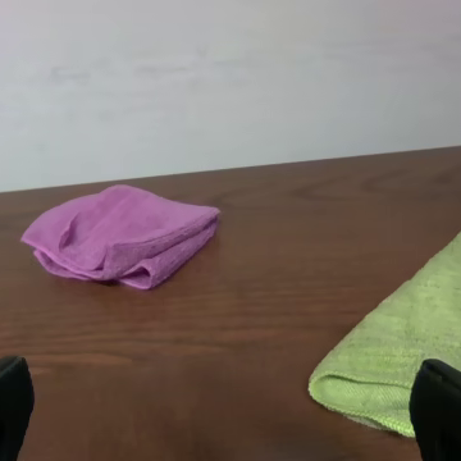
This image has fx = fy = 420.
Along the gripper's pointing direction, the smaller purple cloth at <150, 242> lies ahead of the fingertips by 11.2 inches.
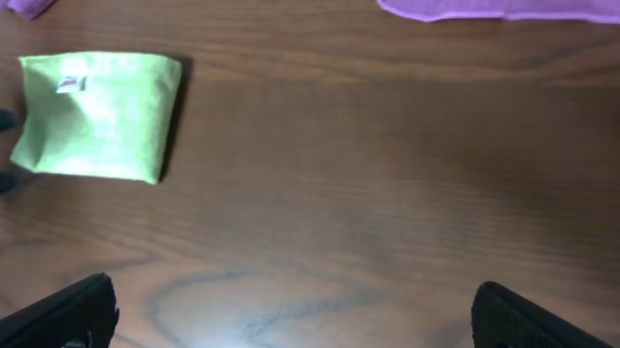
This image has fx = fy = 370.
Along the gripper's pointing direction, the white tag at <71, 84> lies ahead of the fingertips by 11.2 inches.
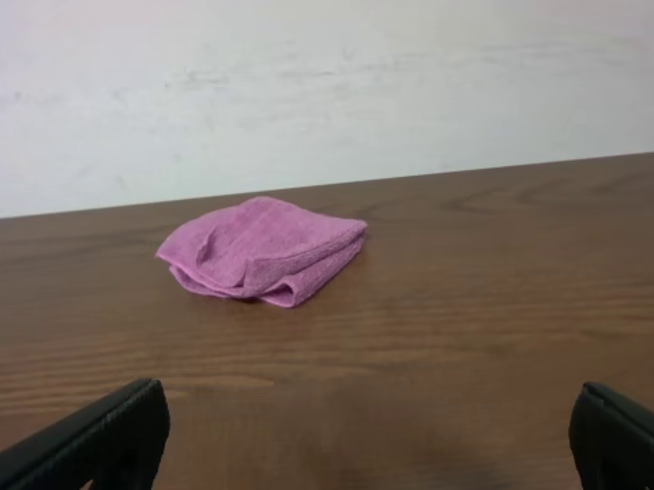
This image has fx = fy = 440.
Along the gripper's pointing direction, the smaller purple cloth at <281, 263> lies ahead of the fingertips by 10.8 inches.
